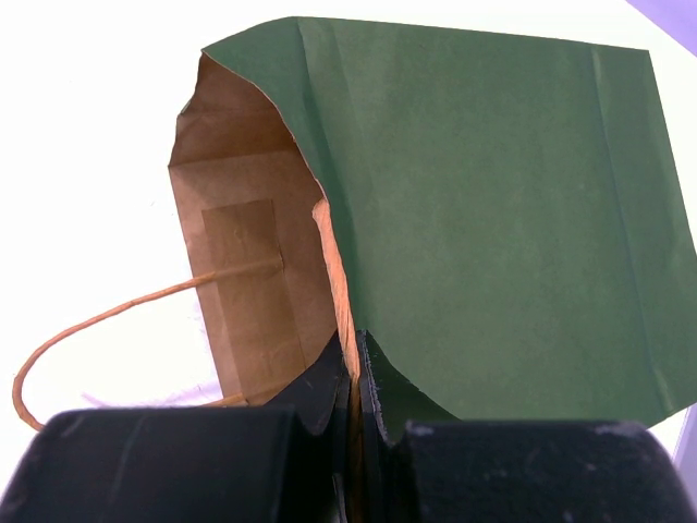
The range from the camera to the paper bag located at column 490, row 196 is 303 mm.
Measured from the camera, the spot at column 485, row 268 is 295 mm away.
The distance from the spot at column 542, row 354 to the paper bag located at column 490, row 196 is 121 mm.
The distance from the camera to the spot at column 476, row 259 is 292 mm.
The image puts the spot at column 265, row 236 at a depth of 294 mm.
